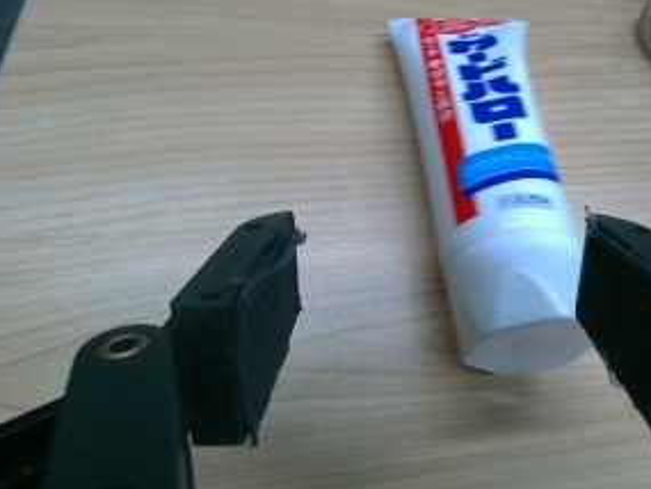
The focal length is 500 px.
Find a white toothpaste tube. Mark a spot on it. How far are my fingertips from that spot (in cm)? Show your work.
Where the fingertips would meet: pixel (438, 248), depth: about 11.2 cm
White toothpaste tube: pixel (508, 243), depth: about 12.6 cm
Forward = object depth - fingertip depth = 12.6 - 11.2 = 1.4 cm
Right of the fingertips: about 1.9 cm
Down from the fingertips: about 0.0 cm
Total distance = sqrt(forward^2 + right^2 + down^2) = sqrt(1.4^2 + 1.9^2 + 0.0^2) = 2.4 cm
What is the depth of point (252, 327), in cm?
7.4
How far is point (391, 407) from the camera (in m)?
0.135
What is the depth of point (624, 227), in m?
0.090
